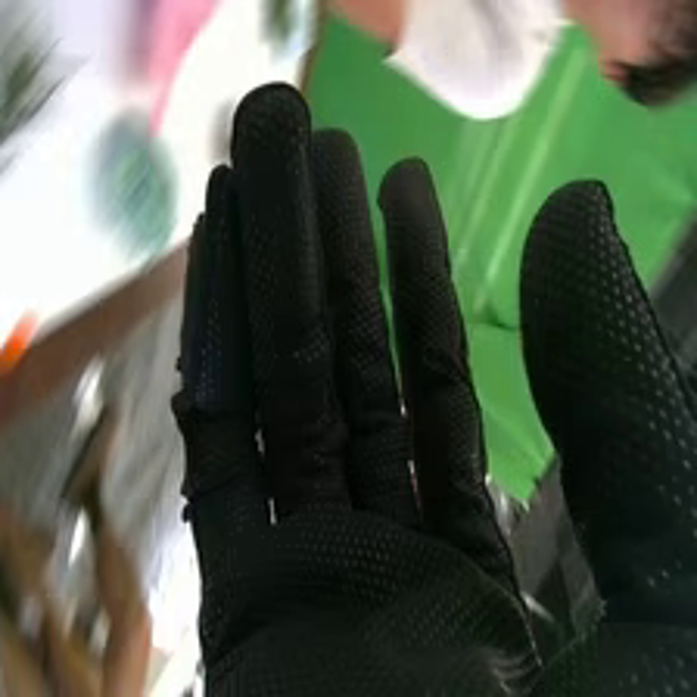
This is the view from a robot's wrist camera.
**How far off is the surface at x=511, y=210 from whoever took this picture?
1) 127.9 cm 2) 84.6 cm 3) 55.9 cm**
1

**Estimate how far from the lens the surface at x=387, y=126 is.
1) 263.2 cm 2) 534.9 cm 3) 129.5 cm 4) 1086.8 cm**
3

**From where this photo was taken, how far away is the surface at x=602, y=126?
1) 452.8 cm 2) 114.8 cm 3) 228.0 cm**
2

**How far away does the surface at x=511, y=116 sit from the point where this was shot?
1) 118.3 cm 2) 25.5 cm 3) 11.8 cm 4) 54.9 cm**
1

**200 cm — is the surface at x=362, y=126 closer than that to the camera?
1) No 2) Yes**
2

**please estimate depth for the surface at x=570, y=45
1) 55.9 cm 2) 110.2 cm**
2

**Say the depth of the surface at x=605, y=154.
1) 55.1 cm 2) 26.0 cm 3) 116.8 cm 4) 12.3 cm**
3

